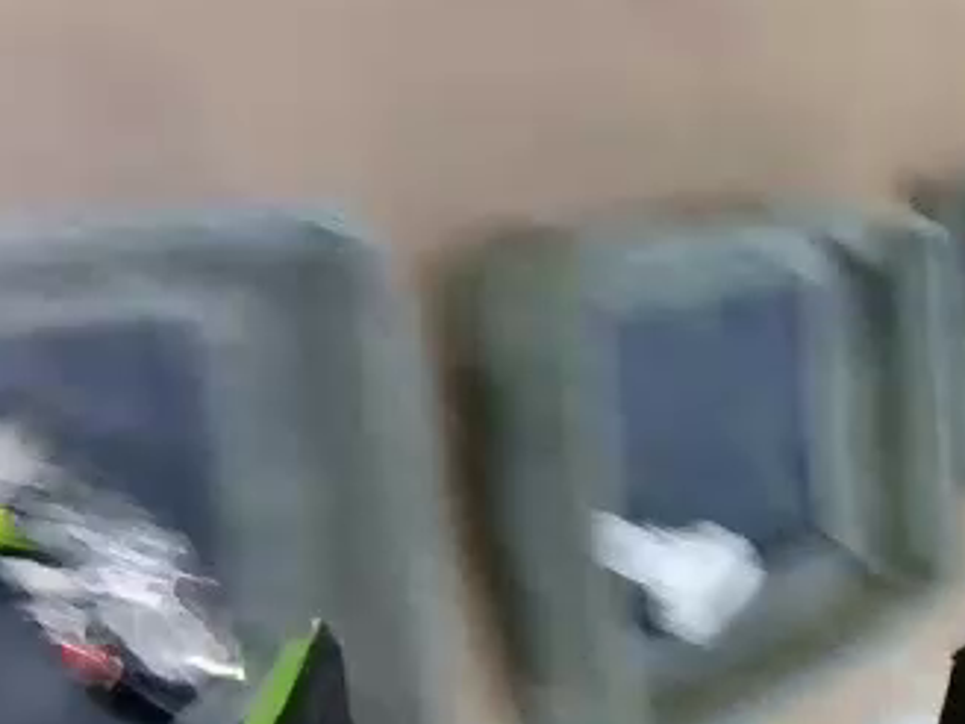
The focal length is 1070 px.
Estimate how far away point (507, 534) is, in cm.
50.6
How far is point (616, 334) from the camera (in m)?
0.57
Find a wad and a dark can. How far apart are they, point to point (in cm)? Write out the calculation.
Wad: at (675, 566), depth: about 57.5 cm
Dark can: at (83, 566), depth: about 34.9 cm
Offset across the image: about 23.2 cm
Depth offset = 57.5 - 34.9 = 22.6 cm
Straight-line distance = sqrt(offset across the image^2 + depth offset^2) = sqrt(23.2^2 + 22.6^2) = 32.4 cm
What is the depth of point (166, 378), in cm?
37.9
